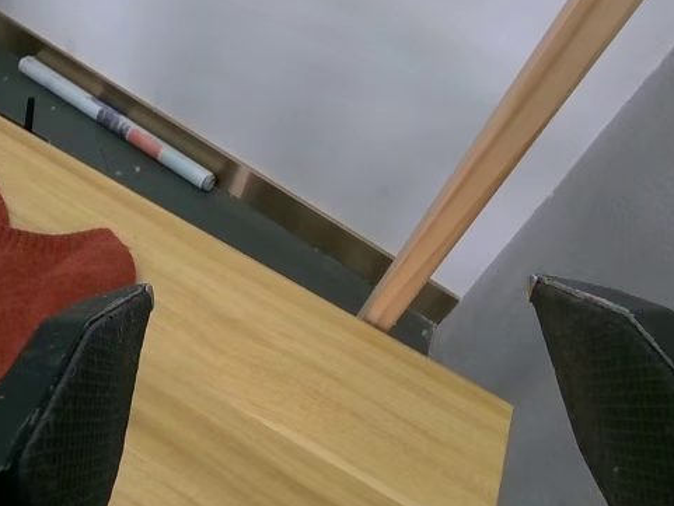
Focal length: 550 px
i need the depth for the surface at (614, 351)
Use centimetres. Format: JSON
=> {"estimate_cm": 8.2}
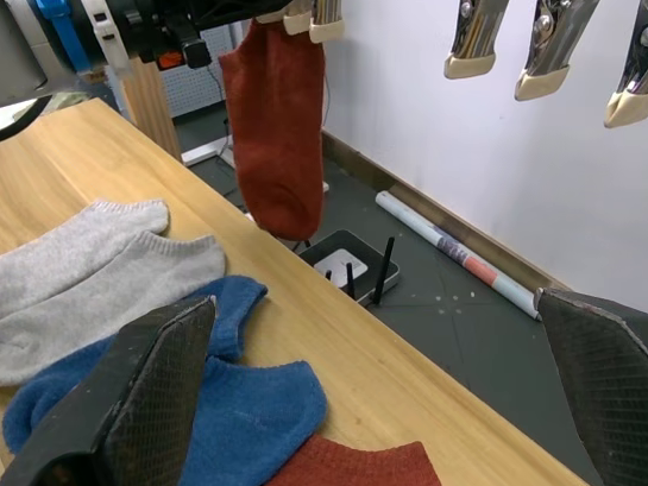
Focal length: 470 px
i need the depth for the surface at (269, 267)
Use centimetres. Format: JSON
=> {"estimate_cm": 39.8}
